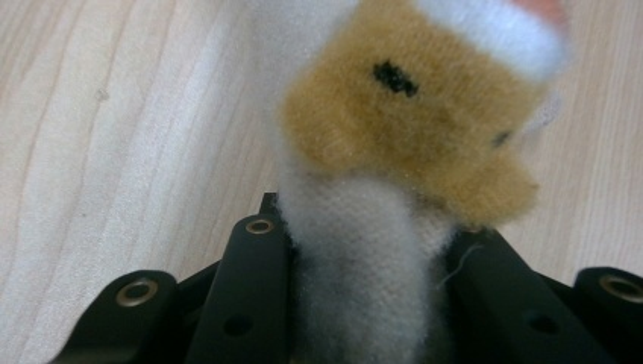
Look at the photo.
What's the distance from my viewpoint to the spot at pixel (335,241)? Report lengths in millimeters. 69 mm
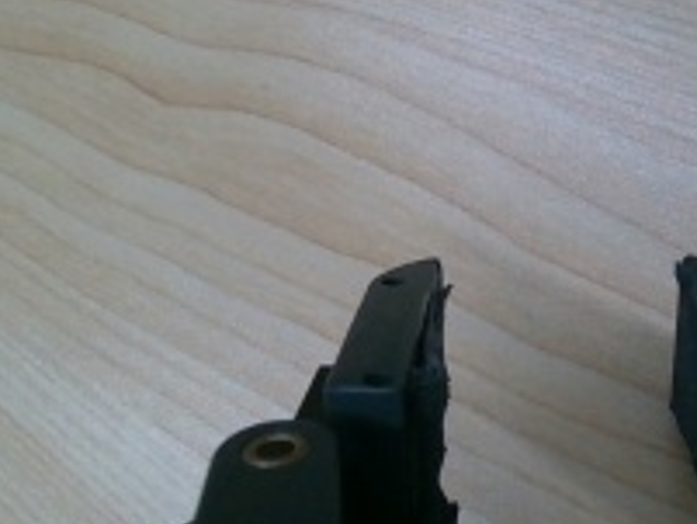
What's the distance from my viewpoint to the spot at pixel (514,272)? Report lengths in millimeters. 128 mm
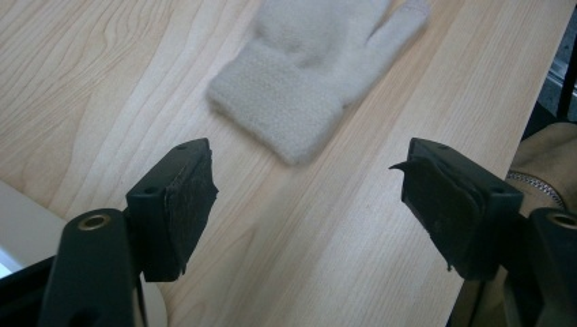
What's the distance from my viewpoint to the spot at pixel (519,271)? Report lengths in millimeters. 68 mm
